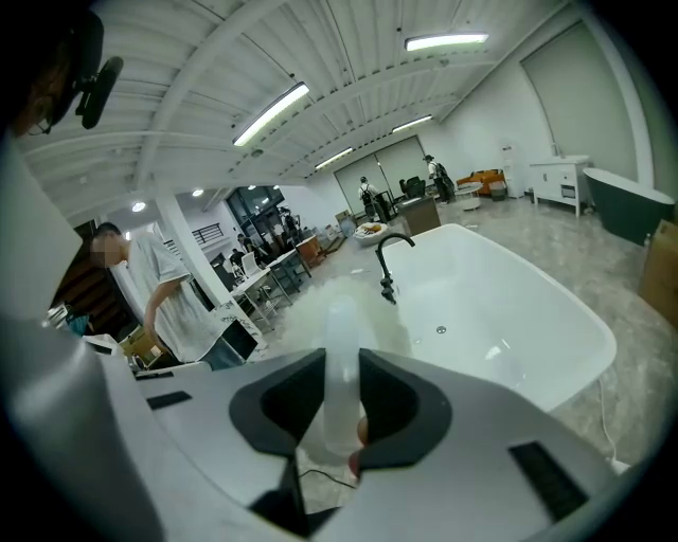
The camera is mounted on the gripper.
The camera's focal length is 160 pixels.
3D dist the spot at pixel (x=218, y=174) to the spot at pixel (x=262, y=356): 3337mm
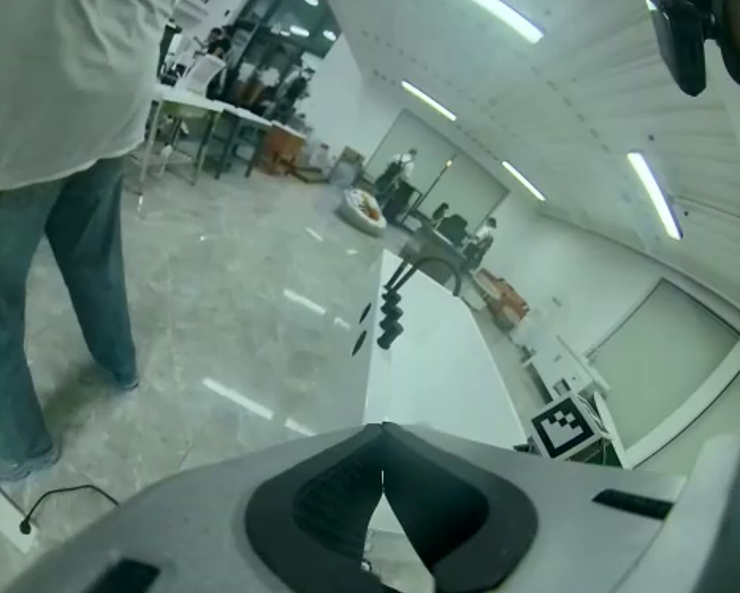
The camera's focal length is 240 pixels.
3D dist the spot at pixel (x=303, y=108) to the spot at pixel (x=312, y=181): 2030mm
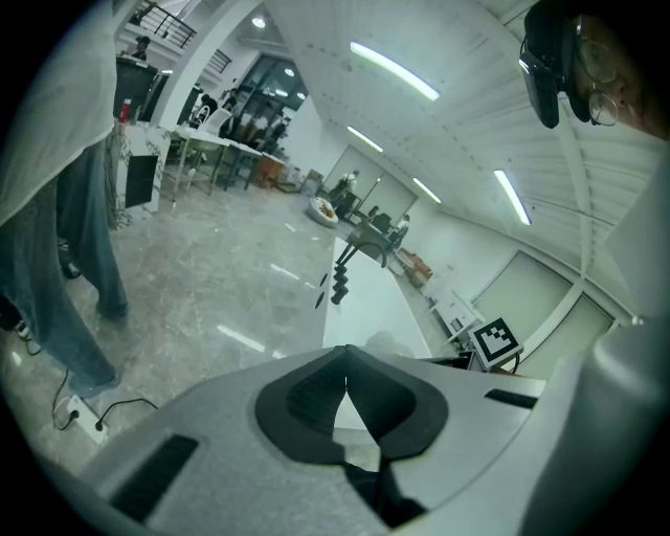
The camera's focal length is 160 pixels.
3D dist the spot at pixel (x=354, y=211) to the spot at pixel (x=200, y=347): 5490mm
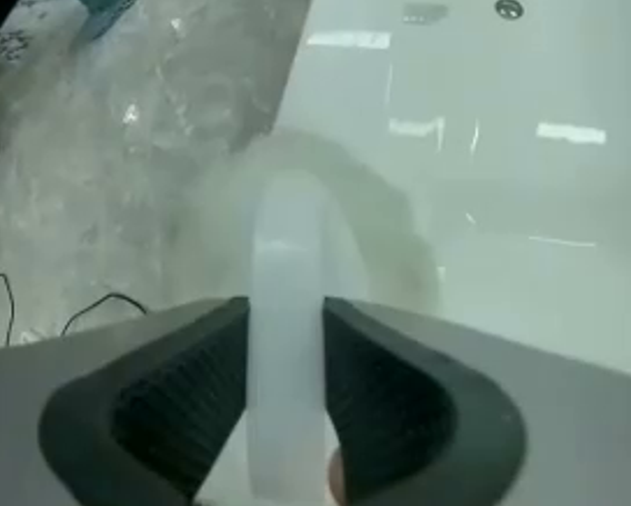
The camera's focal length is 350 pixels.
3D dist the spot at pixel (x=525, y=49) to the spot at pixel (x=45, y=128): 1524mm
